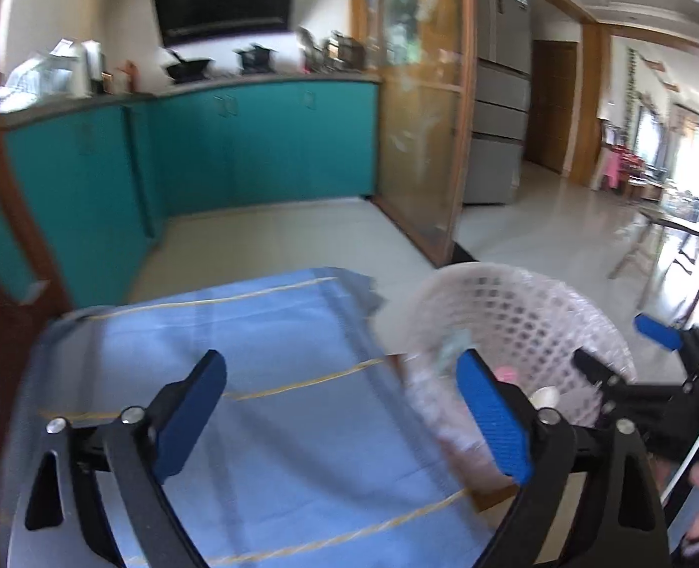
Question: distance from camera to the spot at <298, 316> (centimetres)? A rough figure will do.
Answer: 35 centimetres

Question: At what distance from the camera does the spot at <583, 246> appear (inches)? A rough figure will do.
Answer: 62 inches

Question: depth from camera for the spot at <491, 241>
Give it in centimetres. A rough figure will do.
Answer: 154 centimetres

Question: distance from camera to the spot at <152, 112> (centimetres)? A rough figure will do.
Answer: 117 centimetres

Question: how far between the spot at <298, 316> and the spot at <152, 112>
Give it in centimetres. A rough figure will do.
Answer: 158 centimetres

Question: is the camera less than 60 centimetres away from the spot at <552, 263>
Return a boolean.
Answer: false

